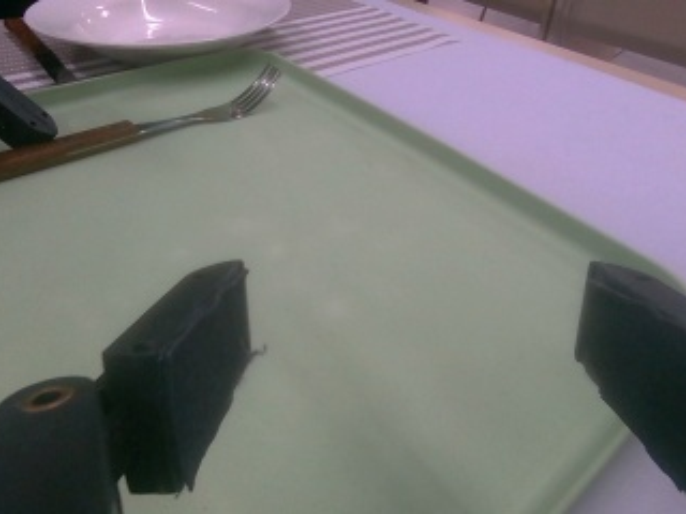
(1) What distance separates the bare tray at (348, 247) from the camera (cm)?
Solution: 24.7
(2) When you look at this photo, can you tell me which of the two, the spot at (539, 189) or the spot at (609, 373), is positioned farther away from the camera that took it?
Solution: spot at (539, 189)
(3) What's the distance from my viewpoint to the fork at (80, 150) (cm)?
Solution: 29.8
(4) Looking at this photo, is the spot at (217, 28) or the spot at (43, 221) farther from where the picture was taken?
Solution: spot at (217, 28)
